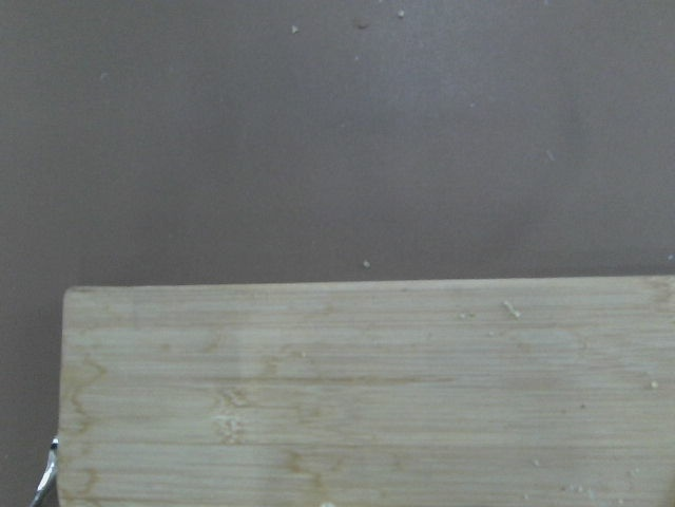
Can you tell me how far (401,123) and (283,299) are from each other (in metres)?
0.10

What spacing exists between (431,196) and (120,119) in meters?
0.15

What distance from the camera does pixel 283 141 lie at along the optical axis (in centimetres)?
22.6

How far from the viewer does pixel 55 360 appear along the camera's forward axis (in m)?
0.22

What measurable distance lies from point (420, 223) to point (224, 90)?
112mm

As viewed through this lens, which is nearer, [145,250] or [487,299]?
[487,299]

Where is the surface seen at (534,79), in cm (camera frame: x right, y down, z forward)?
(8.8, -7.8, 22.0)

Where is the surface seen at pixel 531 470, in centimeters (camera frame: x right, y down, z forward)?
(7.3, 8.3, 18.4)

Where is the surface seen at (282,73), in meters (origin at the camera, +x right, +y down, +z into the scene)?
(-0.027, -0.084, 0.230)

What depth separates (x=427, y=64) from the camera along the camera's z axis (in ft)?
0.74

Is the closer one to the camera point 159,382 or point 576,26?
point 159,382

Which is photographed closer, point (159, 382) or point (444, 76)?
point (159, 382)

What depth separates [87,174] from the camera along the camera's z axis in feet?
0.76

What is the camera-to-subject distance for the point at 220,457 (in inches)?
7.60

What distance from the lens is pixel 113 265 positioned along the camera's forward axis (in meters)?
0.23

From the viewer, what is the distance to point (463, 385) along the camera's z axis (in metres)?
0.19

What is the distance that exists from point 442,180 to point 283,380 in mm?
110

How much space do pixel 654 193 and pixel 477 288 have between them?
92 millimetres

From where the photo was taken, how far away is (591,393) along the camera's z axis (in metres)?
0.19

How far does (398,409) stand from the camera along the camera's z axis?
191mm

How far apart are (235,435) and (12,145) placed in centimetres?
17.7
